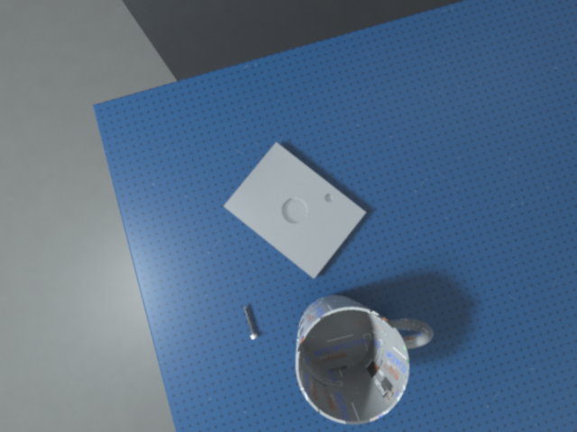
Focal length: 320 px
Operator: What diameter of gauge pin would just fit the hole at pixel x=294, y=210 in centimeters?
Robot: 3 centimeters
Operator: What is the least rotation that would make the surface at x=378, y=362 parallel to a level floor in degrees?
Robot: 86°
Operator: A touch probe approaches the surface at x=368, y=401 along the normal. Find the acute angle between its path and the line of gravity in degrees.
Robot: 87°
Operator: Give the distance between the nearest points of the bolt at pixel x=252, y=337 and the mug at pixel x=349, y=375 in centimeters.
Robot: 4 centimeters
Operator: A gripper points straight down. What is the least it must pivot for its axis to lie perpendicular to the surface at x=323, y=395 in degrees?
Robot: 87°
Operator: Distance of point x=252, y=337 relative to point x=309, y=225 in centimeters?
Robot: 13 centimeters
